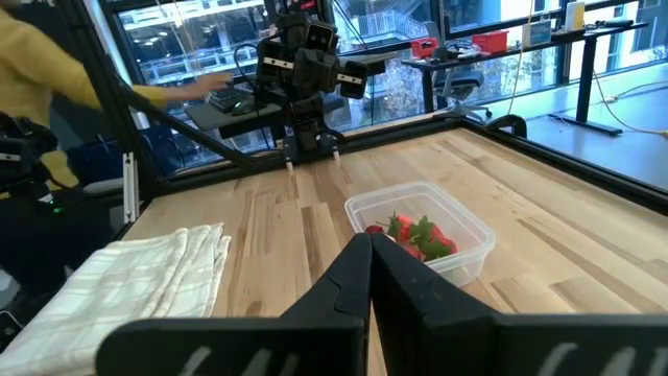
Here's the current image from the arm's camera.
[request] Which one is deeper in the image, the surface at <159, 23> or the surface at <182, 131>? Reply in plain English.
[reply] The surface at <159, 23> lies farther out.
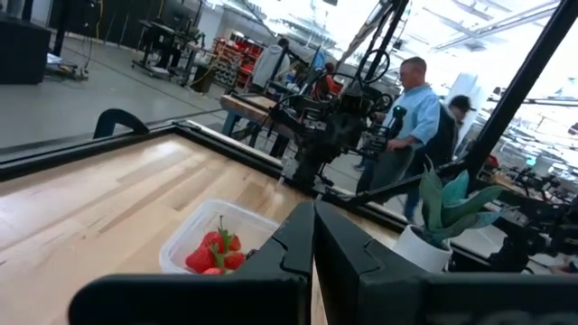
[request] Which one is deeper in the image, the surface at <436, 51> or the surface at <509, 21>? Reply in plain English.
[reply] The surface at <436, 51> lies farther out.
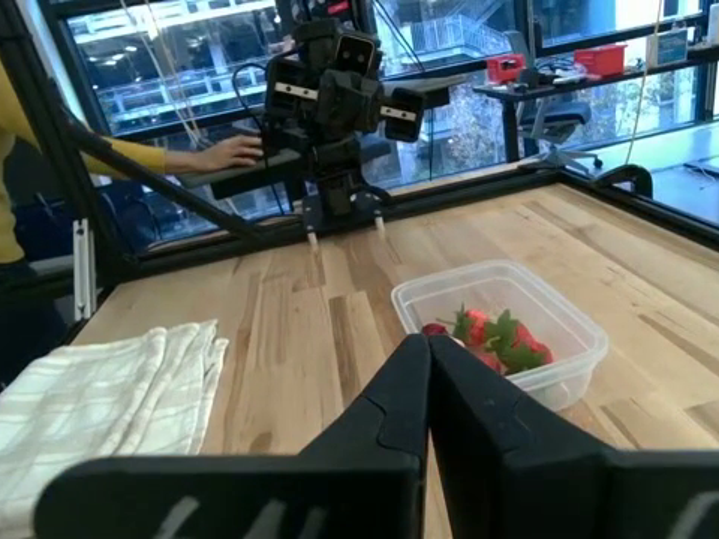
[request] Which one is deeper in the image, the surface at <262, 390> or the surface at <577, 207>? Reply in plain English.
[reply] The surface at <577, 207> lies farther out.
